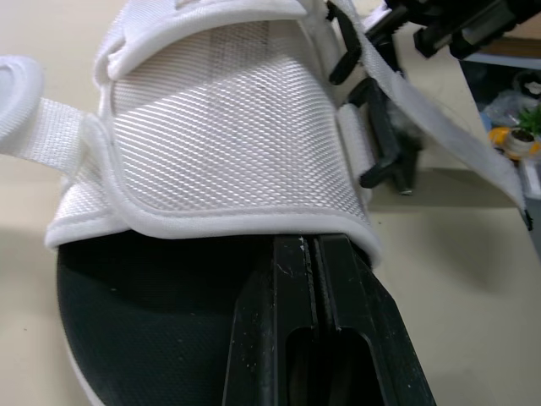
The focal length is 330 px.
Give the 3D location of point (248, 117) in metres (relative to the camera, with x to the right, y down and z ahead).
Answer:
(-0.006, -0.024, 0.092)

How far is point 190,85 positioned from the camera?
9.9cm

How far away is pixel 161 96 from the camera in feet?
0.33

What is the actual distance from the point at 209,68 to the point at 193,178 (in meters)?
0.04

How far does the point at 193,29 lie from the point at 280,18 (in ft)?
0.09

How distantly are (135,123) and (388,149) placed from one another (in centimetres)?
7.6

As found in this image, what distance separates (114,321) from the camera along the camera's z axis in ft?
0.30

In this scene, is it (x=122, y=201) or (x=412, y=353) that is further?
(x=122, y=201)

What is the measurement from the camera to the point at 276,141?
0.09 meters

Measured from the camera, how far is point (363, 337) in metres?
0.06

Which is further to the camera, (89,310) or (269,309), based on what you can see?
(89,310)

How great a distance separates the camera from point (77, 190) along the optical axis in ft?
0.34

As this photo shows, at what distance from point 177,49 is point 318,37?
0.05 m

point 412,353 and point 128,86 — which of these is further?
point 128,86

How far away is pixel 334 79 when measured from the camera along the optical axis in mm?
112

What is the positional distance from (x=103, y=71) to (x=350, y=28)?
85mm

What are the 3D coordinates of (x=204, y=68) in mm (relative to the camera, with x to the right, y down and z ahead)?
(-20, -40, 100)

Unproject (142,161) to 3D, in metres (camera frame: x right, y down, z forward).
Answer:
(-0.036, -0.011, 0.092)

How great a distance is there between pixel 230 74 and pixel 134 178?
41 mm

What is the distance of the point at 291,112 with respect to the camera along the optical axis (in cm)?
9.4

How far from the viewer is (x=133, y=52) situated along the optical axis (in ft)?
0.34
